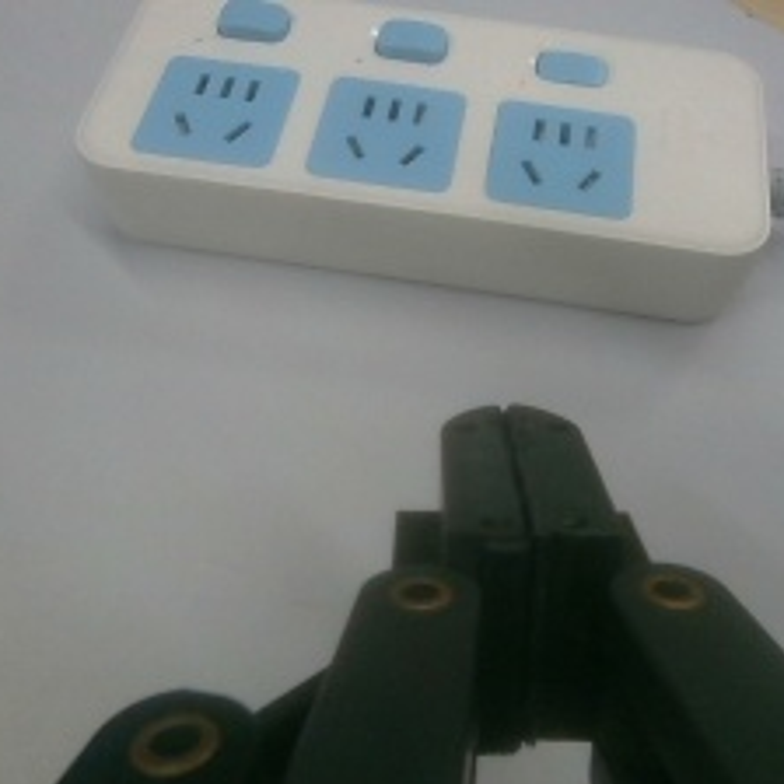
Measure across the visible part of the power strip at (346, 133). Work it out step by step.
Physical size ≈ 16.6 cm
Edges: (95, 96), (767, 197)
Apparent size = √((767 - 95)² + (197 - 96)²) = 680 px
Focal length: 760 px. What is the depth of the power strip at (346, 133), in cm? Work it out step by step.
Depth = focal length × physical size / apparent size = 760 × 16.6 / 680 = 18.6 cm
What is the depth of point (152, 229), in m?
0.195
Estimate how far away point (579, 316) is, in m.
0.201
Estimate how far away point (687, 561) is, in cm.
17.3
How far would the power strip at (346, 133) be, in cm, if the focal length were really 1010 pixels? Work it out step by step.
Depth = focal length × physical size / apparent size = 1010 × 16.6 / 680 = 24.7 cm
